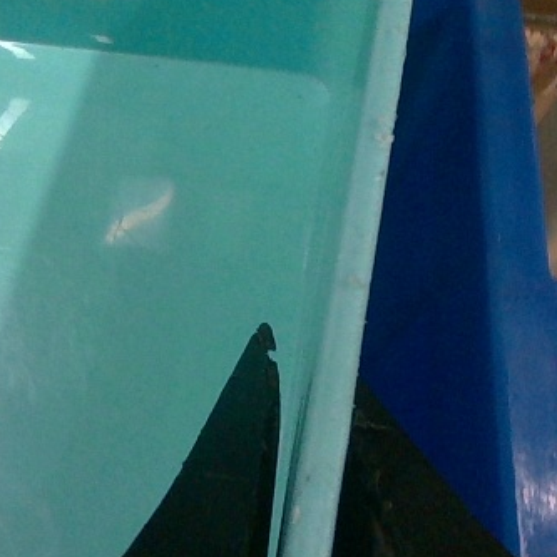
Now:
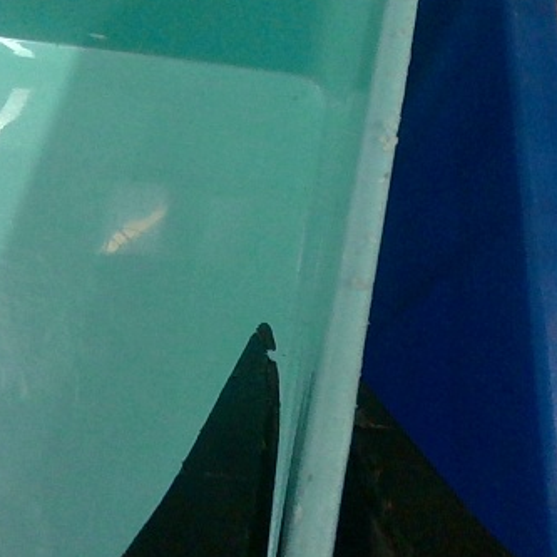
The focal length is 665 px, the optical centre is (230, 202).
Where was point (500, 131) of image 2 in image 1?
[468, 167]
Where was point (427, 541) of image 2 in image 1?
on the gripper
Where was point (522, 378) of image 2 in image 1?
[483, 414]
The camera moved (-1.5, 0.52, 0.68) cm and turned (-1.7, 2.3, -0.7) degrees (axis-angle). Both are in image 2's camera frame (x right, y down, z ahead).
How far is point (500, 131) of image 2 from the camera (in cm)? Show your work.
Match in image 1: (468, 167)
Lens distortion: small
Corrected for the turn = (468, 167) rotated by (1.7, -2.3, 0.7) degrees = (439, 150)
Disparity in x = 439 - 500 = -61 px
Pixels from centre = 439 - 230 = 209 px
Depth = (focal length * move right - pixels from centre * move ahead) / disparity = (665 * (-1.5) - 209 * 0.68) / (-61) = (-997.5 - 142.12) / (-61) = -1139.62 / (-61) = 18.7 cm
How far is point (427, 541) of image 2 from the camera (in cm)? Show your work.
Match in image 1: it moves with the camera, so can't triangulate
Depth ≈ 6.3 cm
